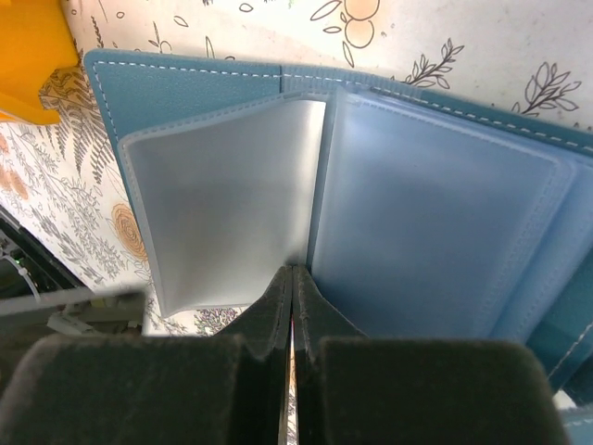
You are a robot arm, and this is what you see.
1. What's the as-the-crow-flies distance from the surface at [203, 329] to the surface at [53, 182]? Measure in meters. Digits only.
0.165
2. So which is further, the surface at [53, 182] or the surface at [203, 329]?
surface at [53, 182]
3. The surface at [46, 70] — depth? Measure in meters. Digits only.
0.170
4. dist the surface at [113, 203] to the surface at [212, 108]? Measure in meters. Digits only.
0.150
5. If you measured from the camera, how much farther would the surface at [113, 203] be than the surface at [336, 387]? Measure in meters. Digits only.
0.197
